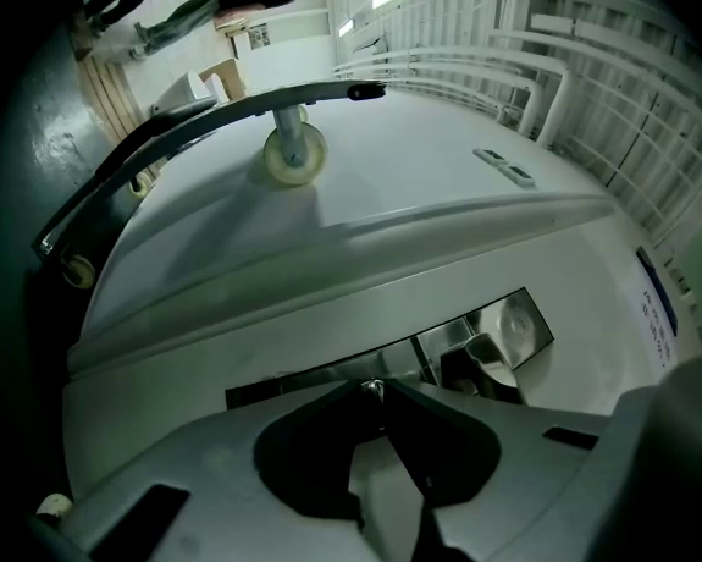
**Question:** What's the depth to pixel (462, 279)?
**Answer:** 17.5 centimetres.

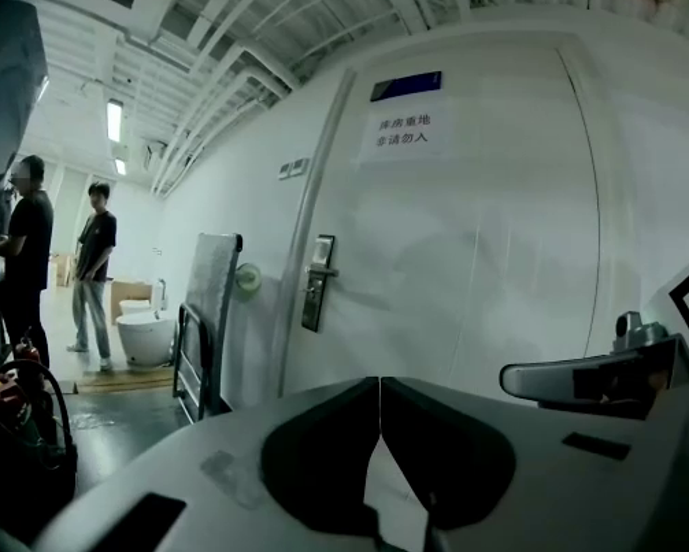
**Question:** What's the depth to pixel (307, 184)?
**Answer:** 82.7 centimetres.

